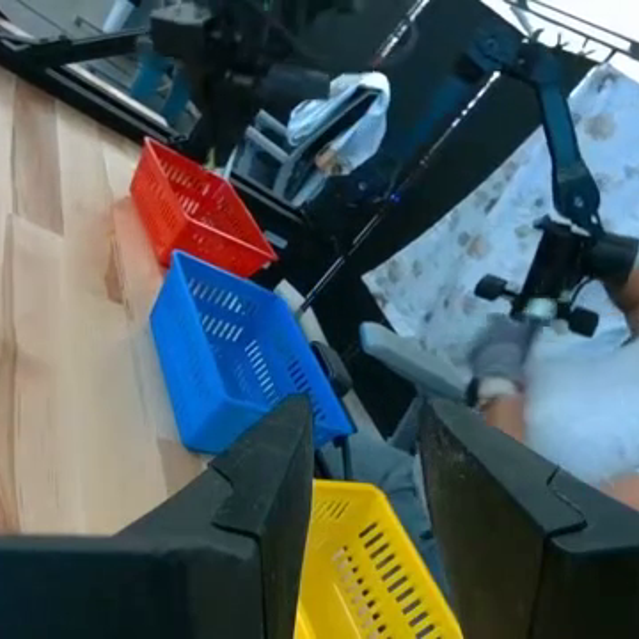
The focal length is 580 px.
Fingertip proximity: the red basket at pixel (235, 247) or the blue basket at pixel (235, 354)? The blue basket
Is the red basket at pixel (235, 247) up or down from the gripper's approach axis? Down
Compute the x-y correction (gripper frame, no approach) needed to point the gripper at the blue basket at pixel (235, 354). Left by 0.083 m, down by 0.132 m
